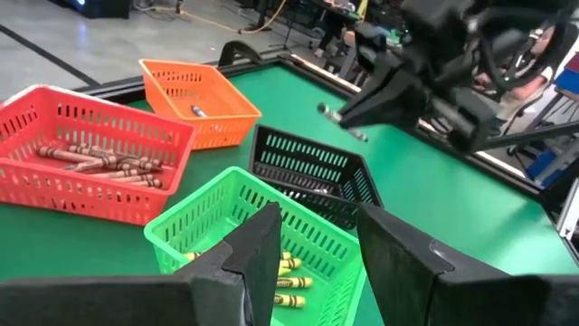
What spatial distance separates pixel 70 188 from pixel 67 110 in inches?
4.24

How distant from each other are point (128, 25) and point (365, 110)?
2.65 meters

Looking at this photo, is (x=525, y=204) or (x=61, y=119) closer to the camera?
(x=61, y=119)

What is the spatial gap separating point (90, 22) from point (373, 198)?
2.58 metres

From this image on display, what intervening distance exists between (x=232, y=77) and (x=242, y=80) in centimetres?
1.9

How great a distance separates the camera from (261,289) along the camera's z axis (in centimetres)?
7.4

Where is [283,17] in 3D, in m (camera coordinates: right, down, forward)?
(-0.105, -1.880, 3.728)

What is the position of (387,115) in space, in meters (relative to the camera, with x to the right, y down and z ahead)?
(0.099, -0.051, 0.301)

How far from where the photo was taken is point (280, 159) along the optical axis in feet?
1.29

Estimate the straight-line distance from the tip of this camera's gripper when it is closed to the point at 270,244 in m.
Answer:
0.03

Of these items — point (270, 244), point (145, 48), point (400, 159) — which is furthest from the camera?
point (145, 48)

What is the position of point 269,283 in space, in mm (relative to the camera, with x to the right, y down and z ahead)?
(-6, 34, 83)

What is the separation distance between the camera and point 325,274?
0.28 metres

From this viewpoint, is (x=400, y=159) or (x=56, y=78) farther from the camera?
(x=56, y=78)

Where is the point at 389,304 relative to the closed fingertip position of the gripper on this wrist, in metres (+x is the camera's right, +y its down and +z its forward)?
(0.016, 0.019, -0.030)

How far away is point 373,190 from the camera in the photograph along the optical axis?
34.7 centimetres

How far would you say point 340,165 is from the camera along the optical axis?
413 millimetres

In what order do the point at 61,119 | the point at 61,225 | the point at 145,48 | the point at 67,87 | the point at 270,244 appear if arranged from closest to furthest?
the point at 270,244, the point at 61,225, the point at 61,119, the point at 67,87, the point at 145,48

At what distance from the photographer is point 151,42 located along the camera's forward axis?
7.349ft

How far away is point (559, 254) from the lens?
0.52 meters

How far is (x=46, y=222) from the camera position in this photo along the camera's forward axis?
229mm

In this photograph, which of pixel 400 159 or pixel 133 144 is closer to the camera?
pixel 133 144

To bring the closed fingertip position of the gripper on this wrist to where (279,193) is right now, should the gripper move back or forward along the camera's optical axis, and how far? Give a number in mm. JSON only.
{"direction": "forward", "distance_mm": 162}

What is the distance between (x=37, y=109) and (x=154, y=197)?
153 mm

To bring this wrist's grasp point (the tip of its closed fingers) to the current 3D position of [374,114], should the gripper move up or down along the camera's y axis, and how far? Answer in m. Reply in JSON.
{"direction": "up", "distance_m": 0.070}

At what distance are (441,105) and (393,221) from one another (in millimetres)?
236

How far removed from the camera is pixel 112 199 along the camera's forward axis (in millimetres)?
230
